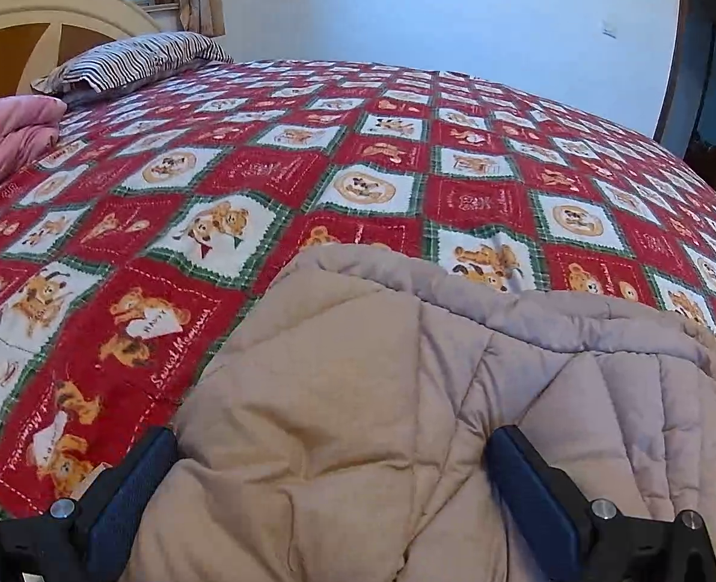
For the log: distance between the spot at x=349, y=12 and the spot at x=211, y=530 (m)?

about 2.054 meters

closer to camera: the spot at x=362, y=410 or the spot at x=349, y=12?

the spot at x=362, y=410

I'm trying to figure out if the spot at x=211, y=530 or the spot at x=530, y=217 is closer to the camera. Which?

the spot at x=211, y=530

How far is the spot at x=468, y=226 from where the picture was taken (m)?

about 0.263 meters

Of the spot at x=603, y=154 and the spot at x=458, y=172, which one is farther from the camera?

the spot at x=603, y=154

